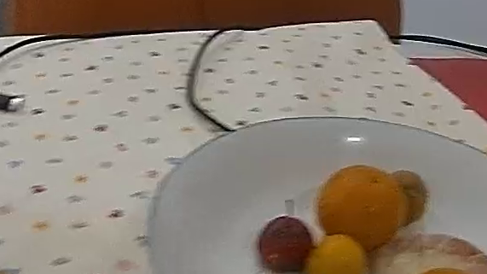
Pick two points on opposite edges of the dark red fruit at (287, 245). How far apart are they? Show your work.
Physical span ≈ 2.3 cm
Edge pixels: (261, 232), (307, 255)
Span in pixels = sqrt((307 - 261)^2 + (255 - 232)^2) = 51 px
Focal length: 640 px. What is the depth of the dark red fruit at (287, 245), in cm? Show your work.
Distance from the camera = focal length * physical span / span in pixels = 640 * 2.3 / 51 = 28.9 cm
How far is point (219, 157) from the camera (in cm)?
30.3
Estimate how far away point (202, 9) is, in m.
0.71
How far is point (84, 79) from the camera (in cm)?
44.4
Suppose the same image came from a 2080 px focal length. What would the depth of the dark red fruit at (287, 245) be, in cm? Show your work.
Distance from the camera = focal length * physical span / span in pixels = 2080 * 2.3 / 51 = 93.8 cm
